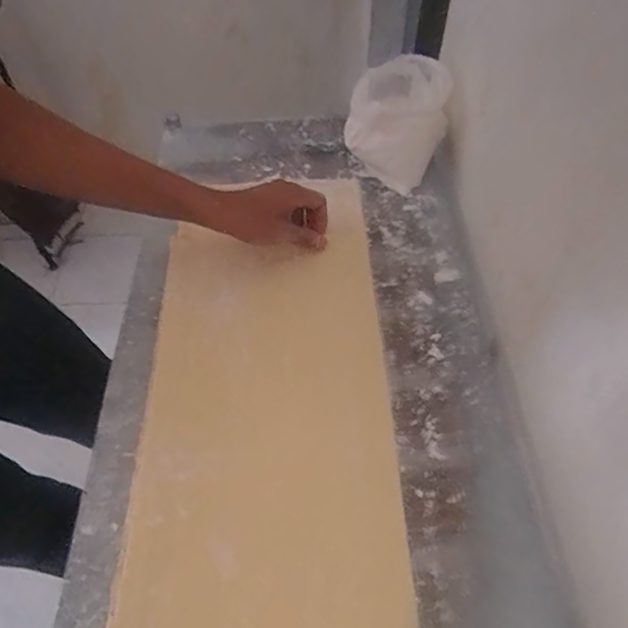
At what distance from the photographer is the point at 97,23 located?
51.91 inches

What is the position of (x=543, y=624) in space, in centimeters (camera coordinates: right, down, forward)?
(17.4, 23.5, 37.5)

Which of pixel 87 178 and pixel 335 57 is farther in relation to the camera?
pixel 335 57

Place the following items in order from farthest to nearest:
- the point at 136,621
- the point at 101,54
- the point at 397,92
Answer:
the point at 101,54 > the point at 397,92 > the point at 136,621

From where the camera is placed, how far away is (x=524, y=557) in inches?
15.83

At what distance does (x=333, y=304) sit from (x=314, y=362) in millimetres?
74

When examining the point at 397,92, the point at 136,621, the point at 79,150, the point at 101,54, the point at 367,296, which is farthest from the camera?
the point at 101,54

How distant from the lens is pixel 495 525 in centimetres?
41.5

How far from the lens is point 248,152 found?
0.684 metres

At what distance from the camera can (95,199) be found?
470 mm

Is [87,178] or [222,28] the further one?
[222,28]

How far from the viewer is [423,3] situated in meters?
1.245

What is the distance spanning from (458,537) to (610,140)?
31.9 cm

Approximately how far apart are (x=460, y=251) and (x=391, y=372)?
17.5 cm

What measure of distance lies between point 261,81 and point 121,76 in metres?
0.395

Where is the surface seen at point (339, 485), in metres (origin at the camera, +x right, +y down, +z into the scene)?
(0.022, 0.149, 0.430)

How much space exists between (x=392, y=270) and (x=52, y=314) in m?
0.496

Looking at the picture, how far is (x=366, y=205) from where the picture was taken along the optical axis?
0.629 meters

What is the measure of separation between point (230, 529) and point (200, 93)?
4.541 feet

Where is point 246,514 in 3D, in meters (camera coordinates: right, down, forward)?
(-0.056, 0.168, 0.414)

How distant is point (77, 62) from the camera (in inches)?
53.68

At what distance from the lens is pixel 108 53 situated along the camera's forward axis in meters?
1.360

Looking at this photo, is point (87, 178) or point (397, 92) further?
point (397, 92)
